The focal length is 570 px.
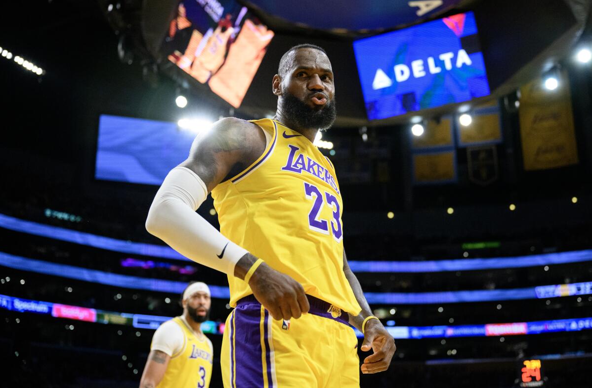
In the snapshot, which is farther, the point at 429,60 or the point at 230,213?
the point at 429,60

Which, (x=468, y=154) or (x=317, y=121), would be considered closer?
(x=317, y=121)

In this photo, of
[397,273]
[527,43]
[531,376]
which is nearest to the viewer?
[527,43]

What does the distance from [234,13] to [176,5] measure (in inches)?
46.1

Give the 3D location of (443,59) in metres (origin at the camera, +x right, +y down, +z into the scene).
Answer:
(2.49, -2.27, 9.55)

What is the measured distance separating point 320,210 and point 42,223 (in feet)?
79.5

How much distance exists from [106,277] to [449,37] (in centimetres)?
2074

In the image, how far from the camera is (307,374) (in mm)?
2055

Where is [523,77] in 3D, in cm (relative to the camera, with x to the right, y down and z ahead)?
(389, -199, 968)

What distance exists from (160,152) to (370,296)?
1267 centimetres

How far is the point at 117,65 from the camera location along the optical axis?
25.6m

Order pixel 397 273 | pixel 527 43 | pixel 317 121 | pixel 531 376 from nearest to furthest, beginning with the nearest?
pixel 317 121, pixel 527 43, pixel 531 376, pixel 397 273

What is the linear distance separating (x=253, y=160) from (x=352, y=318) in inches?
32.3

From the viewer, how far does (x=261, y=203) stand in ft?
7.64

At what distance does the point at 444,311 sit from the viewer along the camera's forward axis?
98.3 ft

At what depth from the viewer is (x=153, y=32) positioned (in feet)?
30.8

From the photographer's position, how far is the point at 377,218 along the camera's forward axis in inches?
1283

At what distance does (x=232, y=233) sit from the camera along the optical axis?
7.77ft

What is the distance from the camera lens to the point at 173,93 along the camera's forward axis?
22.3 meters

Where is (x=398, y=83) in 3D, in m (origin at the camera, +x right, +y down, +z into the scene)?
(1.82, -1.95, 10.02)

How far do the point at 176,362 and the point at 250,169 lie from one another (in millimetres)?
3553

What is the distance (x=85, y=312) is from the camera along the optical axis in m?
24.6

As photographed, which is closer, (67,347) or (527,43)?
(527,43)
